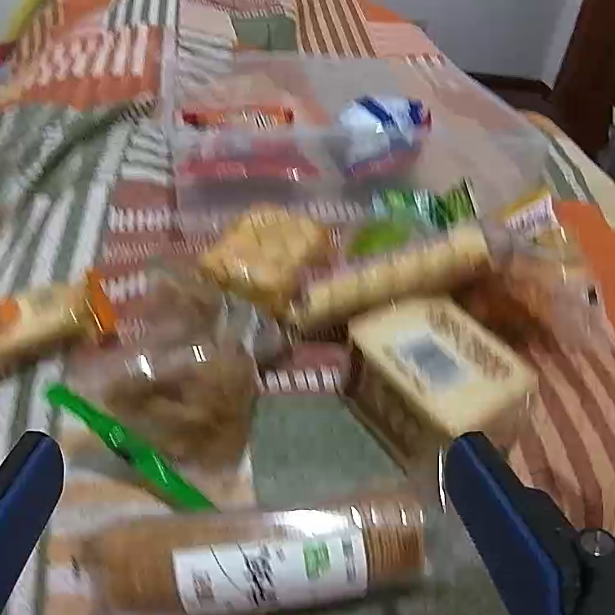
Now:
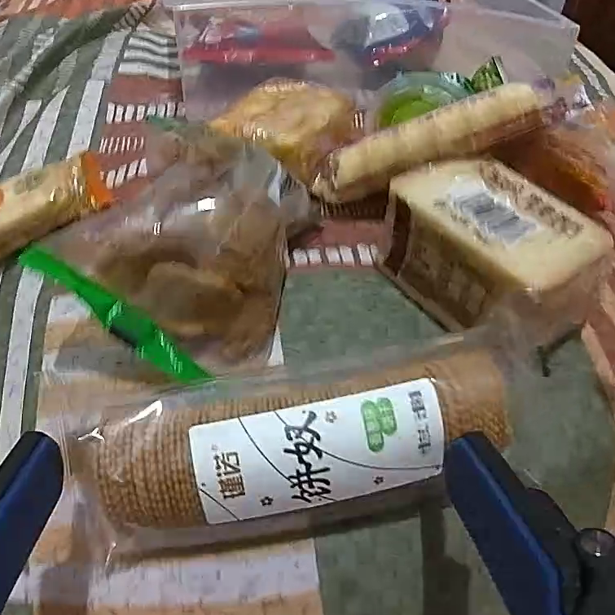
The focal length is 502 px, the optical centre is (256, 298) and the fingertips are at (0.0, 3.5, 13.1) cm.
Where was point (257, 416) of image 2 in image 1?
[225, 546]
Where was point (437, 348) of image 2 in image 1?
[367, 491]
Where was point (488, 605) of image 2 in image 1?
out of view
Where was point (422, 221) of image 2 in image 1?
[371, 366]
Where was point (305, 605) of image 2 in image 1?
out of view
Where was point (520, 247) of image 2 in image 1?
[451, 395]
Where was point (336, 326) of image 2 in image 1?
[297, 445]
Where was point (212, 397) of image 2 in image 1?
[192, 522]
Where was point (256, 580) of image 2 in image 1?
out of view
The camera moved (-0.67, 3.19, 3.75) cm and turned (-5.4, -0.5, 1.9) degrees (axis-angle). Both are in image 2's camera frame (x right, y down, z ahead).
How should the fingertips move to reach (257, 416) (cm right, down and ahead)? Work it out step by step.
Match in image 1: (225, 546)
Lens distortion: too large to triangulate
Estimated depth ≈ 11.2 cm
Right of the camera = (x − centre x) × depth ÷ focal length = (257 − 256) × 11.2 ÷ 502 = 0.0 cm
Down from the camera = (y − centre y) × depth ÷ focal length = (416 − 298) × 11.2 ÷ 502 = 2.6 cm
Offset = (right, down, depth) − fingertips = (0.0, 2.6, 11.2) − (0.0, 3.5, 13.1) = (0.0, -0.9, -1.9) cm
If I closed now, would that point be between the fingertips? maybe
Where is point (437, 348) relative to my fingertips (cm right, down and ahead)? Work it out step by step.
Match in image 1: (367, 491)
Lens distortion: too large to triangulate
Estimated depth ≈ 12.2 cm
Right of the camera ≈ 4.6 cm
Down from the camera ≈ 1.3 cm
Offset = (right, down, depth) − fingertips = (4.6, 1.3, 12.2) − (0.0, 3.5, 13.1) = (4.6, -2.2, -0.9) cm
If I closed now, would that point be between the fingertips? no
